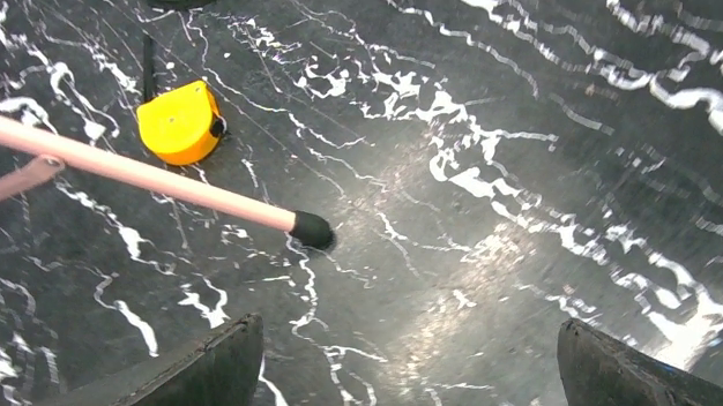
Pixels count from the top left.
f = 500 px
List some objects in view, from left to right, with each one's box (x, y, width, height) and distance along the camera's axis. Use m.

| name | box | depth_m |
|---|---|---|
| yellow tape measure | [136, 36, 89, 130] | 0.365 |
| black round object | [290, 211, 45, 39] | 0.331 |

